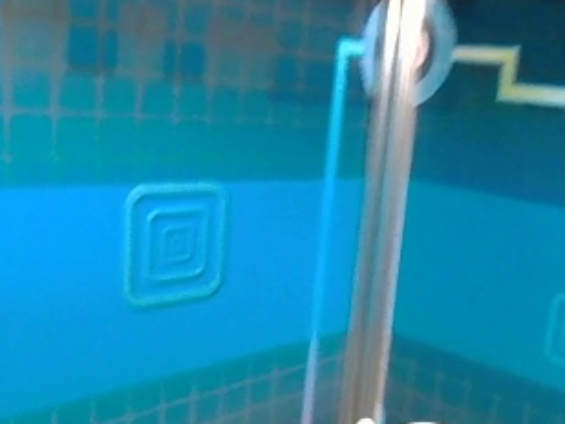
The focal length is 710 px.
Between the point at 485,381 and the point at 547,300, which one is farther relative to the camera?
the point at 485,381

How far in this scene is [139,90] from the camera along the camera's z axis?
617 mm

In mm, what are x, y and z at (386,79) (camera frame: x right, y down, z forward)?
(118, -148, 811)

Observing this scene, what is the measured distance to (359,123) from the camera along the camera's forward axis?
2.672 feet

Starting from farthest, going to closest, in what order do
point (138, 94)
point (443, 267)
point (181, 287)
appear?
point (443, 267), point (181, 287), point (138, 94)

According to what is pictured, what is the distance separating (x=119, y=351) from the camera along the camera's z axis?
649 mm

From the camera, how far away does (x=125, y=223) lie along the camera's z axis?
2.065 feet

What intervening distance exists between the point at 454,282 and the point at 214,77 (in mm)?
349

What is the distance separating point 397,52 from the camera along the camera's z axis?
2.632 feet

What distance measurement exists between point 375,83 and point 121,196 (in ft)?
1.108

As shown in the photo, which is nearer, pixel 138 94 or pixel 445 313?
pixel 138 94

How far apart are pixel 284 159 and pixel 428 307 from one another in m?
0.248

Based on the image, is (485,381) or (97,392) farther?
(485,381)

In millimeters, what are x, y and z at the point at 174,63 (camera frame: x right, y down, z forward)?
(-93, -128, 637)

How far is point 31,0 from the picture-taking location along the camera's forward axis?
54.2 centimetres

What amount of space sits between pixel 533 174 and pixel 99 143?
422mm

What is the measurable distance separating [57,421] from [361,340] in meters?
0.385

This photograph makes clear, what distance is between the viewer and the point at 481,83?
753 mm

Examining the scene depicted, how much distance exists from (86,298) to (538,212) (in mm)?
447

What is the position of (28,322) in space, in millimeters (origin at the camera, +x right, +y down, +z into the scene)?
(-206, 90, 583)

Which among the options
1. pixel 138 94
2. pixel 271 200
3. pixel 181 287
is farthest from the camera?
pixel 271 200

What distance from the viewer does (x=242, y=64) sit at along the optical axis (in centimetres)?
68.8

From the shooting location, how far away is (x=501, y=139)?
74.0 centimetres
